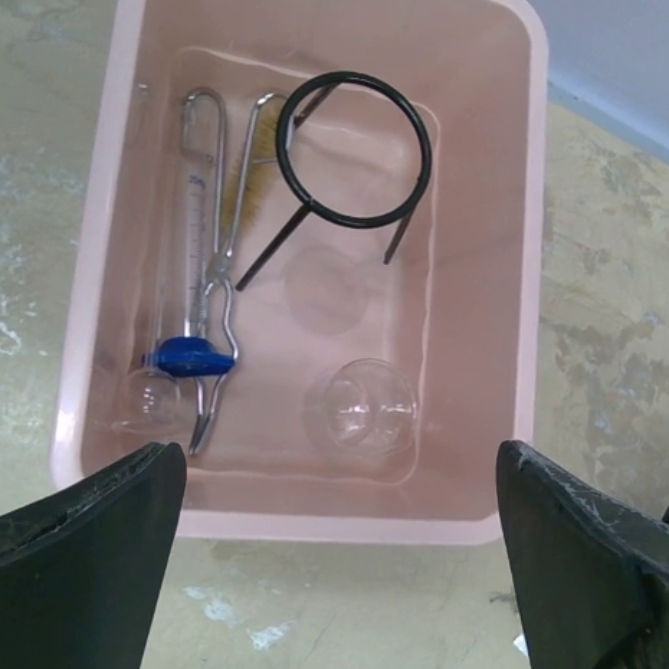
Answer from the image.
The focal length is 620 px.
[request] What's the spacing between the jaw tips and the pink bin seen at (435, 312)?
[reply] About 27.4 centimeters.
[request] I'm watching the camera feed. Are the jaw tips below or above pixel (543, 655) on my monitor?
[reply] Above.
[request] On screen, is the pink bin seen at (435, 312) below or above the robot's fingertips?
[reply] Above.
